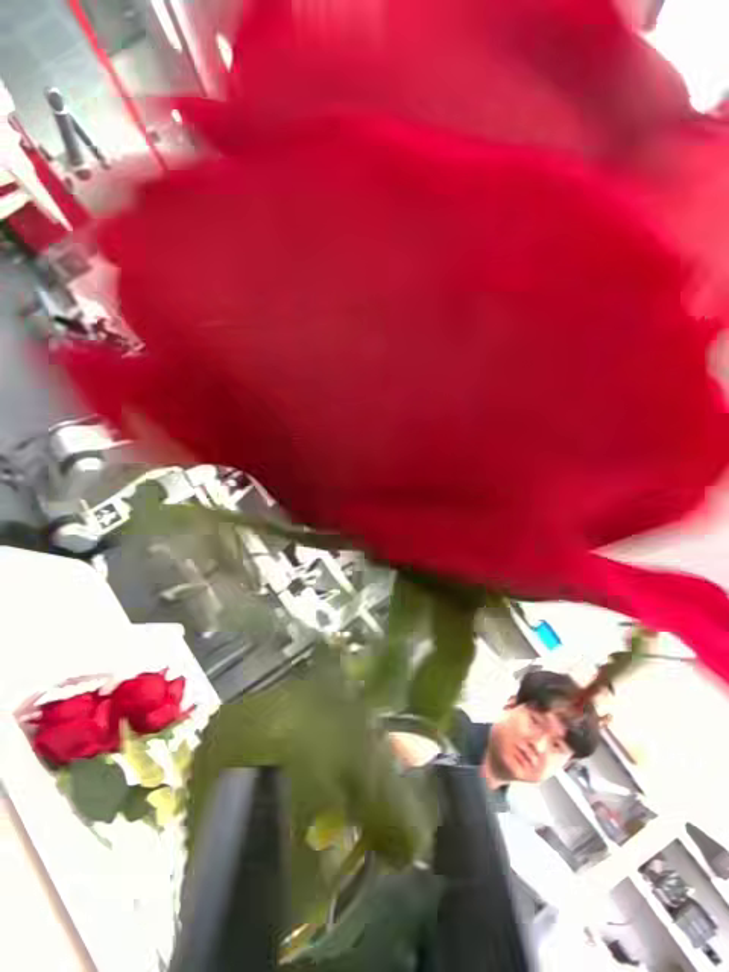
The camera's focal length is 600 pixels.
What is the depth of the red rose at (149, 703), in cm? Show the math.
True span ≈ 6.4 cm
Edge pixels: (113, 703), (179, 703)
Apparent span = 179 - 113 = 66 px
Distance from the camera = focal length * true span / apparent span = 600 * 6.4 / 66 = 58.2 cm
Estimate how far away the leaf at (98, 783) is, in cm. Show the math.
True span ≈ 5.8 cm
Edge pixels: (98, 758), (98, 820)
Apparent span = 820 - 758 = 62 px
Distance from the camera = focal length * true span / apparent span = 600 * 5.8 / 62 = 56.1 cm
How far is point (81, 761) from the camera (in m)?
0.547
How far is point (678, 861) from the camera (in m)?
4.945
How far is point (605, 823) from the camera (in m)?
5.235
